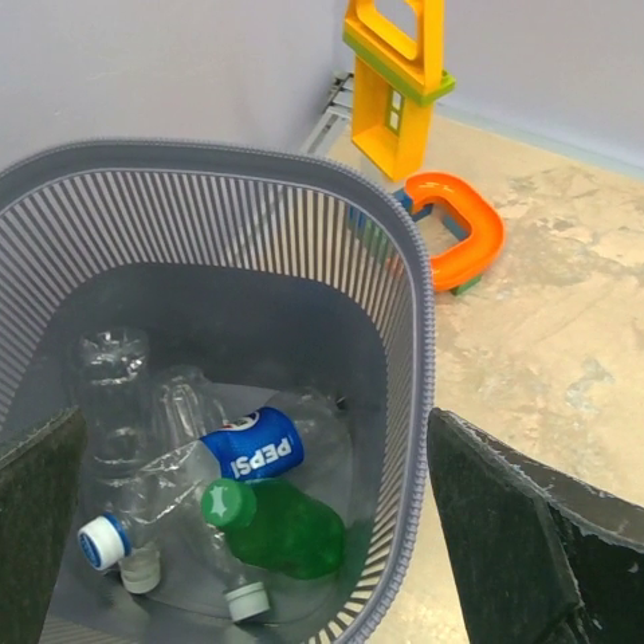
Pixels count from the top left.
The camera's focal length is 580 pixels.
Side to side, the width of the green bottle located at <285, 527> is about 6 centimeters.
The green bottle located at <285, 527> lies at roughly 39 centimeters from the camera.
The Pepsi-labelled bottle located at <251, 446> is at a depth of 43 centimeters.
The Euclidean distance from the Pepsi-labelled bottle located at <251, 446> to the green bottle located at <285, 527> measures 7 centimeters.
